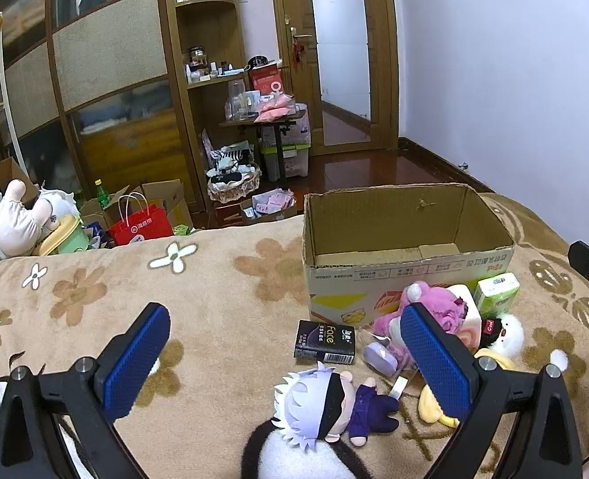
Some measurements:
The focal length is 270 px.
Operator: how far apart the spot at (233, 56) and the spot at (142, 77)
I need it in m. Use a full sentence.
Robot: The distance separating the spot at (233, 56) and the spot at (142, 77) is roughly 0.52 metres.
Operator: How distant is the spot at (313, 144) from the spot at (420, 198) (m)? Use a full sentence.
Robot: The spot at (420, 198) and the spot at (313, 144) sit about 1.80 metres from each other.
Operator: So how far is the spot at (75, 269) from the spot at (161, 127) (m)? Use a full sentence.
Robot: The spot at (75, 269) and the spot at (161, 127) are 1.03 metres apart.
